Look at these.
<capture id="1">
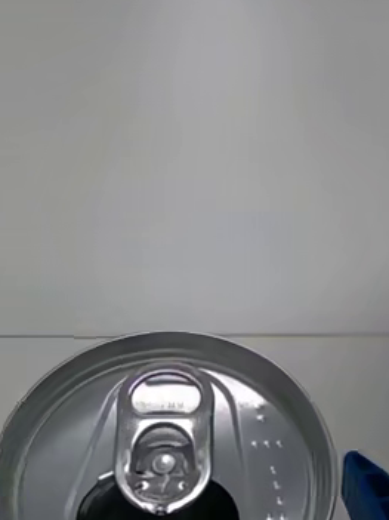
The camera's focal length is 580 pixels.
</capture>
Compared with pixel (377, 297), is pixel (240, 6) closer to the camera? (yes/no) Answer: no
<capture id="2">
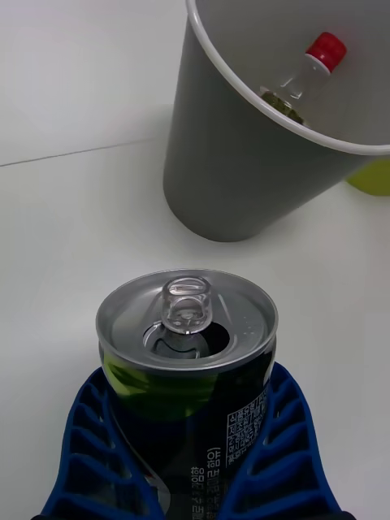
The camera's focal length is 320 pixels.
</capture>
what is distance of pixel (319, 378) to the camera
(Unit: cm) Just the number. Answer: 39.2
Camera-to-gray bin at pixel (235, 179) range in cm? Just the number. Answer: 26.3
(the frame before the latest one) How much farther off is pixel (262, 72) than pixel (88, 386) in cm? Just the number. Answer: 33.2
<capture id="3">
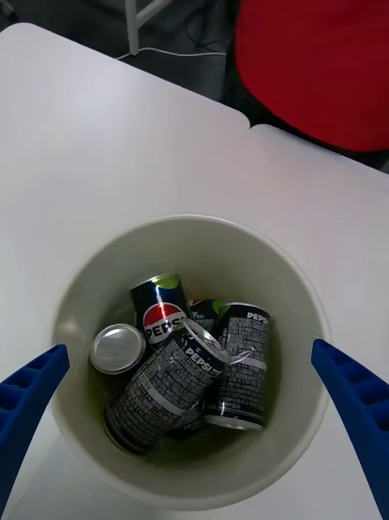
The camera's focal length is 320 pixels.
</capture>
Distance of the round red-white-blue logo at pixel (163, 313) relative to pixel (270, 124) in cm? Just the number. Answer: 54.7
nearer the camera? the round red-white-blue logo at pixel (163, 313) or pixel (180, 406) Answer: pixel (180, 406)
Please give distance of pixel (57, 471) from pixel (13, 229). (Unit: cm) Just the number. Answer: 34.5
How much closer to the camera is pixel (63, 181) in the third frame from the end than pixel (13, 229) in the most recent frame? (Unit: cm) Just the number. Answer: 16.6
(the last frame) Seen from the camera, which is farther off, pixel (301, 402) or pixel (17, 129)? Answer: pixel (17, 129)
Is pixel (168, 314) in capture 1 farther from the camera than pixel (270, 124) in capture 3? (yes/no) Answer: no
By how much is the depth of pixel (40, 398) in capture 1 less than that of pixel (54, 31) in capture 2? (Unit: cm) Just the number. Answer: 32.6
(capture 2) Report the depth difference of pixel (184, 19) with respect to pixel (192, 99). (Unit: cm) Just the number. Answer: 26.6
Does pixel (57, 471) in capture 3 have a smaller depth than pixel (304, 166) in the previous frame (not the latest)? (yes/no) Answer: no
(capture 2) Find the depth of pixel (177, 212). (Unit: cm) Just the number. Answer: 38.4
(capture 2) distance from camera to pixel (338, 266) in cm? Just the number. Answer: 44.8
